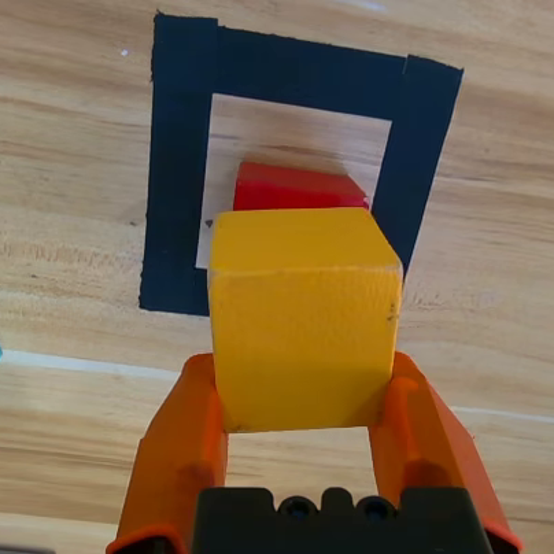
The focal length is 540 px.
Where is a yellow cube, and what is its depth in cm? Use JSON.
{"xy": [305, 281], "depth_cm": 11.1}
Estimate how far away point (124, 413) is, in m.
0.237
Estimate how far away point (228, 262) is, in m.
0.112
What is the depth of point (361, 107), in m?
0.184
